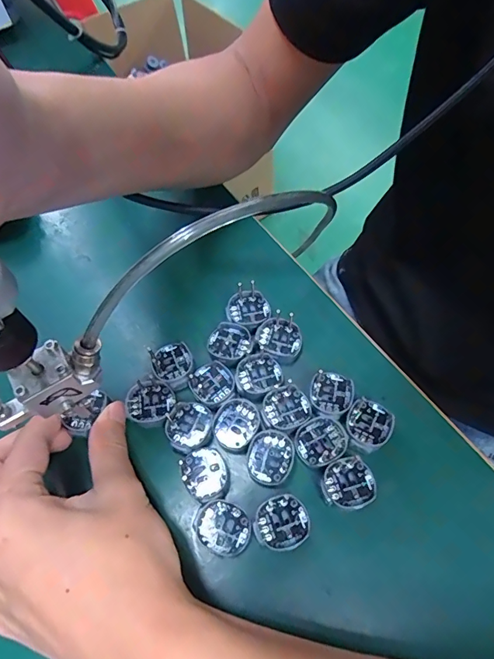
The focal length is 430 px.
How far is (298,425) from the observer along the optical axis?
0.243 metres

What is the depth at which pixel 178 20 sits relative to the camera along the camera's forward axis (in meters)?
1.148

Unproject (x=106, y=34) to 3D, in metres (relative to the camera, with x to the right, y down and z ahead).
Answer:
(-0.365, -0.768, 1.122)

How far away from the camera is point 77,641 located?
0.161 meters

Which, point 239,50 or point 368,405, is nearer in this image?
point 368,405

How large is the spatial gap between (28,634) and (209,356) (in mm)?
155

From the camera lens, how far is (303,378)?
0.884 ft

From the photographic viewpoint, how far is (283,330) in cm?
27.1

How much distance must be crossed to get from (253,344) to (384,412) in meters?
0.085

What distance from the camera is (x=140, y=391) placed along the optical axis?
0.838 feet

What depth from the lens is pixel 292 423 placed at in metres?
0.243

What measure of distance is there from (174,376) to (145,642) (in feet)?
0.439

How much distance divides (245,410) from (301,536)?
0.232 ft

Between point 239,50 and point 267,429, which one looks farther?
point 239,50

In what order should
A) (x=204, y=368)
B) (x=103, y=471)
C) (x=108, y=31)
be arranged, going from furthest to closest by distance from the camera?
1. (x=108, y=31)
2. (x=204, y=368)
3. (x=103, y=471)

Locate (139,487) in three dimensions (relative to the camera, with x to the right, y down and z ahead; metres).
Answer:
(-0.052, 0.077, 0.210)

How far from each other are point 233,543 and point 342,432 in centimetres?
8.1

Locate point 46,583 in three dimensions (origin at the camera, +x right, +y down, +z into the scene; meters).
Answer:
(-0.077, 0.098, 0.166)

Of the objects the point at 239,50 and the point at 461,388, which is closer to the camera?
the point at 239,50

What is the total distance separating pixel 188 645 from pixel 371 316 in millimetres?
378

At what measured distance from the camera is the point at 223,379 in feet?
0.844

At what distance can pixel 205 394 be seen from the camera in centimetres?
25.4

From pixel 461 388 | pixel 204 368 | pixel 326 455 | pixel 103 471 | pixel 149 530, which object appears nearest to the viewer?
pixel 149 530
